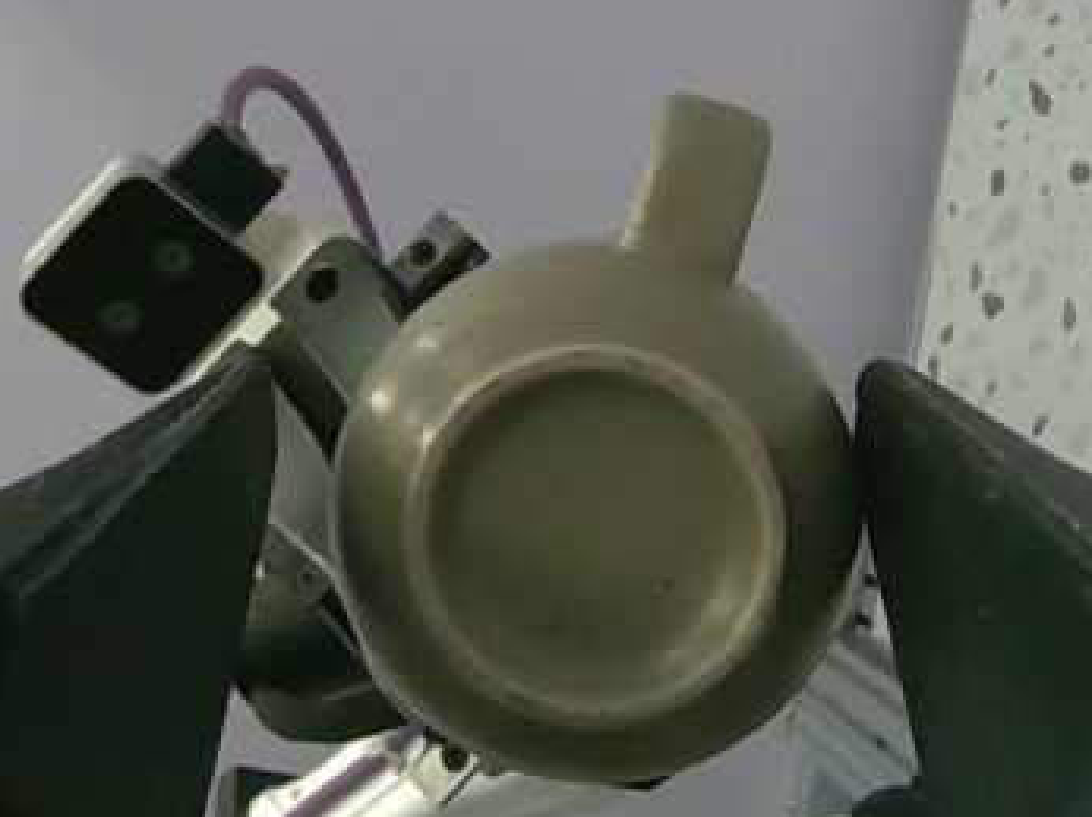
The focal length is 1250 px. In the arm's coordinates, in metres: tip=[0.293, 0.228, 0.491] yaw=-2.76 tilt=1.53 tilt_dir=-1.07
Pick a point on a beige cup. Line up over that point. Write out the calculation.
Beige cup: pixel (594, 487)
Spot straight below the gripper: (562, 389)
Gap right in the image ≈ 0.014 m
Gap up in the image ≈ -0.019 m
Image right, in the arm's axes = (cos(yaw), sin(yaw)) = (cos(-2.76), sin(-2.76)) = (-0.928, -0.372)
Image up, in the arm's axes = (-sin(yaw), cos(yaw)) = (0.372, -0.928)
Move = gap right * image right + gap up * image up = 0.014 * (-0.928, -0.372) + (-0.019) * (0.372, -0.928) = (-0.020, 0.012) m
Goal = tip + move = (0.293, 0.228) + (-0.020, 0.012) = (0.273, 0.240) m
Length of the move = sqrt((-0.020)^2 + 0.012^2) = 0.023 m
Already lined up (within 0.02 m)? 0.023 >= 0.02, so no
